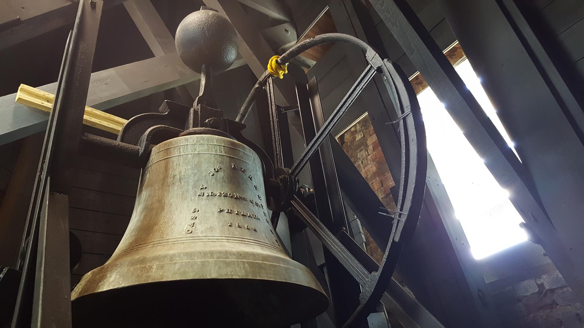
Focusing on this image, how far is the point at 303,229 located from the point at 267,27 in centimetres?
158

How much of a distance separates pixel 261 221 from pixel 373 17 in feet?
4.94

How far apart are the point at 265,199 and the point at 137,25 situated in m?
1.56

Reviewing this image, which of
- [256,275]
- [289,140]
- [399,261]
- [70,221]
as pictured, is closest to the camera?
[256,275]

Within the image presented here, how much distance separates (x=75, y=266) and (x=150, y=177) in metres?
0.28

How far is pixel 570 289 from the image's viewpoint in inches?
52.9

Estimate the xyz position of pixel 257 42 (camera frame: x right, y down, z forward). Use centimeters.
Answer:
(-19, -65, 208)

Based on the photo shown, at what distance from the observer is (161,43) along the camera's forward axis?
7.01 feet

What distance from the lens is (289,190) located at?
1.30 meters

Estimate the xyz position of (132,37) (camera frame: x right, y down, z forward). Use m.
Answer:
(-1.23, -0.98, 3.01)

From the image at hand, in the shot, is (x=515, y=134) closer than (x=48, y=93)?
Yes

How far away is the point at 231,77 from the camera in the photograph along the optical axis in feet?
8.77

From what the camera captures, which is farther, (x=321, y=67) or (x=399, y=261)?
(x=321, y=67)

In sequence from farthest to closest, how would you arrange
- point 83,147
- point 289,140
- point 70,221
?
point 70,221 → point 289,140 → point 83,147

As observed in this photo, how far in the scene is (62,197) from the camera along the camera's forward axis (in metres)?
0.84

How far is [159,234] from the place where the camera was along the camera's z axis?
2.92 feet

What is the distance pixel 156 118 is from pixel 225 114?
1.31m

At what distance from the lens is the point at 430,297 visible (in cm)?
137

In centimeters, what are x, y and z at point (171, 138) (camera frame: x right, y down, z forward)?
(-36, -8, 116)

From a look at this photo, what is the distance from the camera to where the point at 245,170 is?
1.10 metres

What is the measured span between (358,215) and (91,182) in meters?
1.76

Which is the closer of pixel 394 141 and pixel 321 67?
pixel 394 141

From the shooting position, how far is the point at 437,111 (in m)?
2.12
